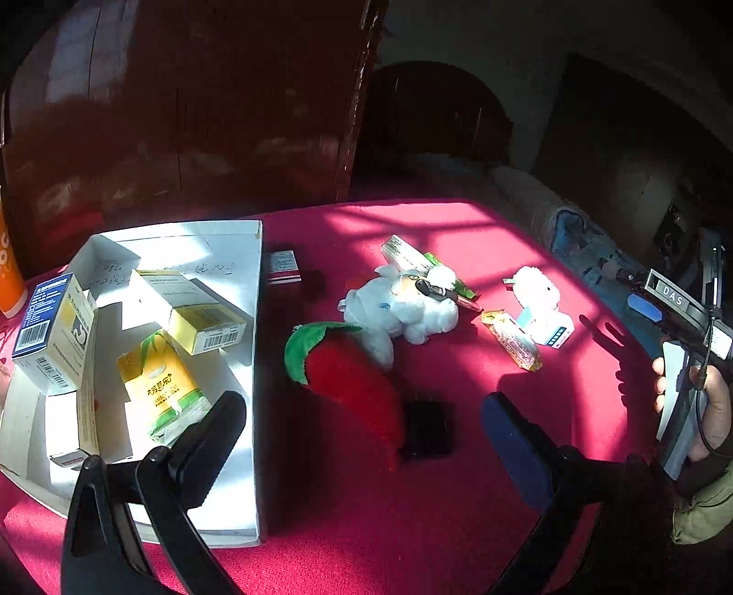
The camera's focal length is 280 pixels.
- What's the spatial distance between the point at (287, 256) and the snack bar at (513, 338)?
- 9.5 inches
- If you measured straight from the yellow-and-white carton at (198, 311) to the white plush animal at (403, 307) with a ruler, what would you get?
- 6.4 inches
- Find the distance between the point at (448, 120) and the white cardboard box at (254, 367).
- 89.1 inches
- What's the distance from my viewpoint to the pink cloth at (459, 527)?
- 5.7 inches
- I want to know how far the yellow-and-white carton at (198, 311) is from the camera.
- 7.5 inches
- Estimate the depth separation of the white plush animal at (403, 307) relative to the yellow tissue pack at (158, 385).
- 3.1 inches
